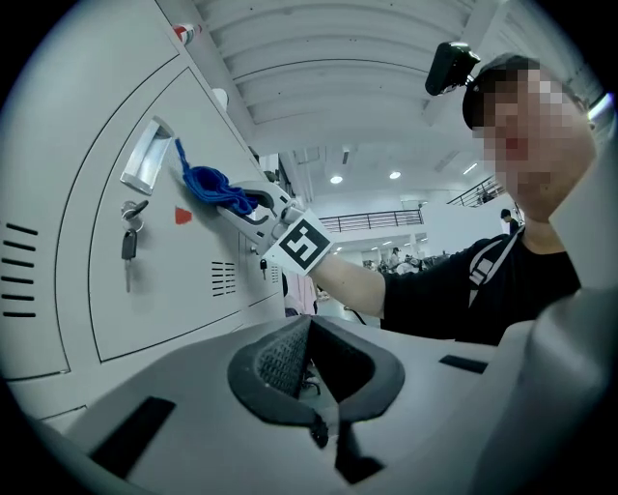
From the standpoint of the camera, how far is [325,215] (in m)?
5.911

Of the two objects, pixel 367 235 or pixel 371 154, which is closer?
pixel 371 154

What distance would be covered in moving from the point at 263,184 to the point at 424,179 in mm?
7367

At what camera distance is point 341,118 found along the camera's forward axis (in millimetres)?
1135

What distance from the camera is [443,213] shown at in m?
4.738

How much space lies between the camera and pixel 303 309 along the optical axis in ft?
4.020

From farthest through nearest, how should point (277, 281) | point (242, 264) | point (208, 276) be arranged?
1. point (277, 281)
2. point (242, 264)
3. point (208, 276)

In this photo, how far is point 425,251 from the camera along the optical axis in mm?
5194

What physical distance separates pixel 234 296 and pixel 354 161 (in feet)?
17.353

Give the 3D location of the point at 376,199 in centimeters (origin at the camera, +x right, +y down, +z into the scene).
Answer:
(283.8, -200.0, 579.3)

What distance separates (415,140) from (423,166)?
4.791 metres

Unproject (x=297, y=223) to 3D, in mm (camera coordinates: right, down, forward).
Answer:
(-17, -31, 199)

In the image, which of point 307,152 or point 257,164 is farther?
point 307,152

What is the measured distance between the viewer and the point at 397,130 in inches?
44.50

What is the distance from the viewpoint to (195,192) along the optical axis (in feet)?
0.555

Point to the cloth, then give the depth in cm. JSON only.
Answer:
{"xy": [213, 184], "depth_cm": 19.3}

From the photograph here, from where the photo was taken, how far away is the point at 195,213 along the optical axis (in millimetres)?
188

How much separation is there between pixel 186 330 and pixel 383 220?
672.3 centimetres
